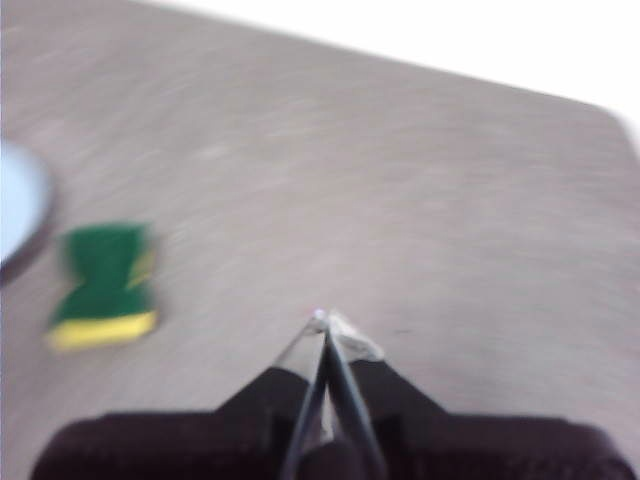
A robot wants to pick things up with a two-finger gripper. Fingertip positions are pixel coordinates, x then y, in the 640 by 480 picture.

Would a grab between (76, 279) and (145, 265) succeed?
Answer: No

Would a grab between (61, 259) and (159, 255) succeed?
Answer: Yes

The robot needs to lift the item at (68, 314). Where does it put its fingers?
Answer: [[57, 294], [161, 282]]

